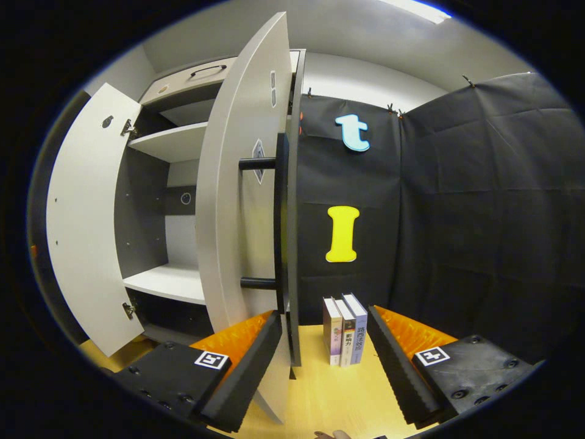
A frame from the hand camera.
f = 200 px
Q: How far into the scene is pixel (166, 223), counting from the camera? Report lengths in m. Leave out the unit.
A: 0.613
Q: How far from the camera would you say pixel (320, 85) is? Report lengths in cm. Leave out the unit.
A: 106.2
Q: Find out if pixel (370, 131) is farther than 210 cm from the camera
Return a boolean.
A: false
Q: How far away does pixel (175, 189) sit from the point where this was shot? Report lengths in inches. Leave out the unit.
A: 24.0
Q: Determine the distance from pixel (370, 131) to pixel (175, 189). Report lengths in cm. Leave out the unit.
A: 110.2
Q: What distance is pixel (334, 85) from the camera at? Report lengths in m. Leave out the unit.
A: 1.070
